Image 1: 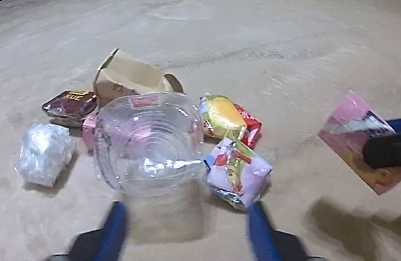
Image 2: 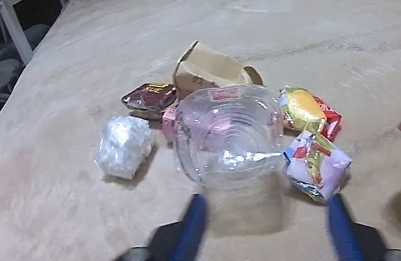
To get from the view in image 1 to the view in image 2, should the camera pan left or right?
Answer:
Left
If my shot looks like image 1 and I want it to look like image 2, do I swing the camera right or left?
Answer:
Left
